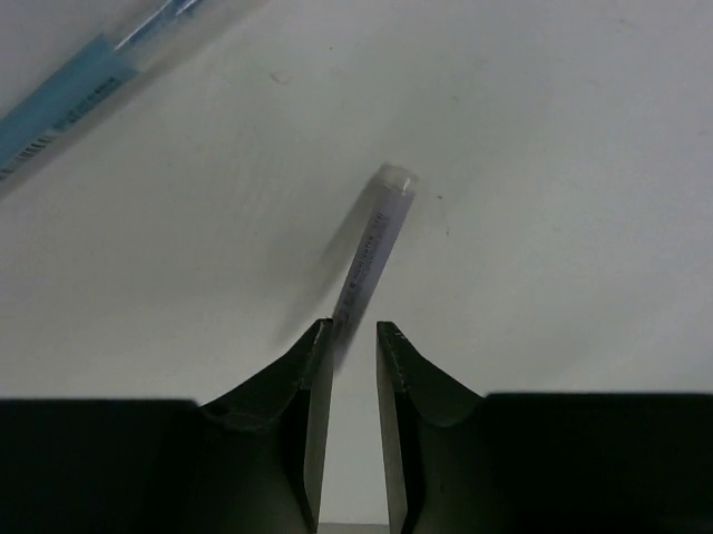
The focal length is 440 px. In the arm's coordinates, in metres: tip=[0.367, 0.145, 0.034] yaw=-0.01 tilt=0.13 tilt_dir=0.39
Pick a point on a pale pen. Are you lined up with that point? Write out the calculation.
Pale pen: pixel (373, 250)
Where the gripper would land: (351, 314)
Offset right in the image: about 0.009 m
Offset up in the image: about 0.021 m
Image right, in the arm's axes = (cos(yaw), sin(yaw)) = (cos(-0.01), sin(-0.01)) = (1.000, -0.010)
Image up, in the arm's axes = (-sin(yaw), cos(yaw)) = (0.010, 1.000)
Move = offset right * image right + offset up * image up = 0.009 * (1.000, -0.010) + 0.021 * (0.010, 1.000) = (0.009, 0.021) m
Target = tip + move = (0.367, 0.145) + (0.009, 0.021) = (0.376, 0.166) m
Length of the move = sqrt(0.009^2 + 0.021^2) = 0.023 m
Lined up (within 0.02 m)? 0.023 >= 0.02, so no
